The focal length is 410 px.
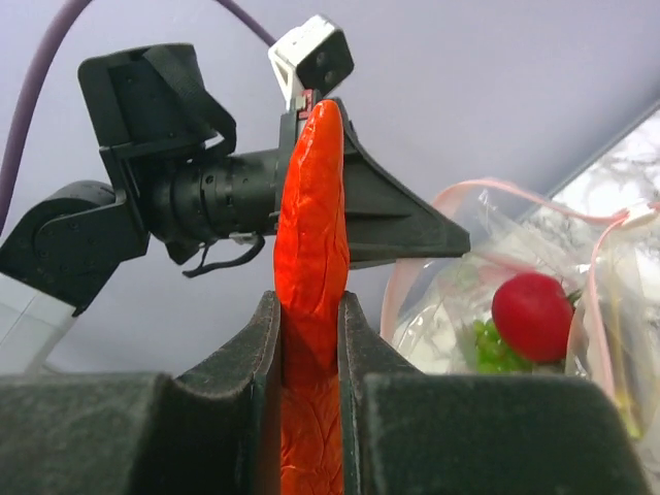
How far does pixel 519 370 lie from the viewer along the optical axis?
1.190 feet

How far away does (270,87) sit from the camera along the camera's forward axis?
0.518 meters

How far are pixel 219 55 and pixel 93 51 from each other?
0.141 m

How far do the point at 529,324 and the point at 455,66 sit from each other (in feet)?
1.270

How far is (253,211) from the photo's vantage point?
0.248 metres

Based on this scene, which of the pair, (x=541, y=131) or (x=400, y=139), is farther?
(x=541, y=131)

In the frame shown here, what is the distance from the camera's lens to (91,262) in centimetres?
24.3

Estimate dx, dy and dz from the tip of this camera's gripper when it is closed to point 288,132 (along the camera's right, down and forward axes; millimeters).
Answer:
(-20, -88, 87)

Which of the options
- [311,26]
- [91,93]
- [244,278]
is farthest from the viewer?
[244,278]

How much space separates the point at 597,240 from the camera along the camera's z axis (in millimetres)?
500

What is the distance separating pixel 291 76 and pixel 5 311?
22.7 cm

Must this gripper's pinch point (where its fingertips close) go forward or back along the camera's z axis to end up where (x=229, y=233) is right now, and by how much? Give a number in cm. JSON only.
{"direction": "forward", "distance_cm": 11.4}

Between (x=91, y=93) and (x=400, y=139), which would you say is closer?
(x=91, y=93)

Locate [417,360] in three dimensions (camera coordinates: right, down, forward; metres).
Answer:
(0.118, 0.155, 0.566)

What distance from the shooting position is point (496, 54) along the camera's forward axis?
56.5 centimetres

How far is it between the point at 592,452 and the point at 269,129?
548mm

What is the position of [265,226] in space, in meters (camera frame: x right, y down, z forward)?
(-0.042, -0.015, 0.254)

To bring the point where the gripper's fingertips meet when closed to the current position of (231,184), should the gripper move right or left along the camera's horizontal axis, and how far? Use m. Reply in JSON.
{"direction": "left", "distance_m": 0.056}

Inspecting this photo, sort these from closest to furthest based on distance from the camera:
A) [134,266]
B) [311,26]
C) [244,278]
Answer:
[311,26], [134,266], [244,278]

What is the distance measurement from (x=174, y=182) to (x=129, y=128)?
4.0 centimetres

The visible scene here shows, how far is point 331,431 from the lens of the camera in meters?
0.120

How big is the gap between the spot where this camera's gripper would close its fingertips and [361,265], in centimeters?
10.6

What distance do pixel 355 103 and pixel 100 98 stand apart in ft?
1.237

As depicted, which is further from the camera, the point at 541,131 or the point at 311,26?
the point at 541,131

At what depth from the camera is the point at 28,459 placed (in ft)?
0.098

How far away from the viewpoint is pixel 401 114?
570mm

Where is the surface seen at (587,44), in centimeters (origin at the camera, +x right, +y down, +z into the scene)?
(37.5, -30.2, 58.9)
